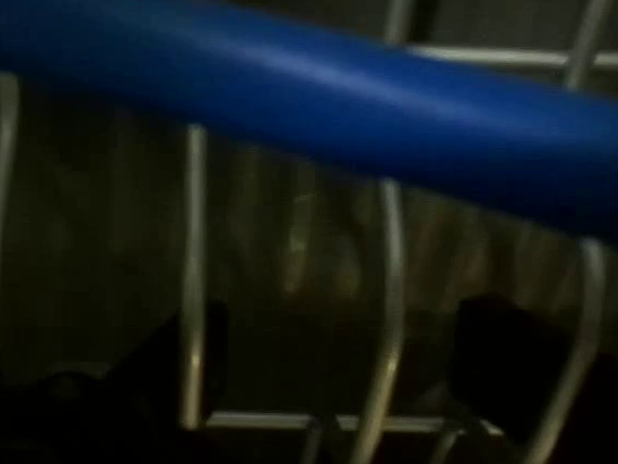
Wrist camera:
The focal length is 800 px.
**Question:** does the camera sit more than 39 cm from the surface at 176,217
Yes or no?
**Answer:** No.

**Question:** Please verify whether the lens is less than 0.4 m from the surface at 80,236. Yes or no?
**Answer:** Yes.

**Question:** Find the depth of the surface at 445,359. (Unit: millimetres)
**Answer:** 198 mm.

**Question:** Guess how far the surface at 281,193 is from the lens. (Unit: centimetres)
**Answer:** 17.7 cm.

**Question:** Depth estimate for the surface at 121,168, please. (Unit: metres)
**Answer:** 0.169 m.

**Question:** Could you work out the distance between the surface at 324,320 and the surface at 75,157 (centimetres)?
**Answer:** 7.0 cm.

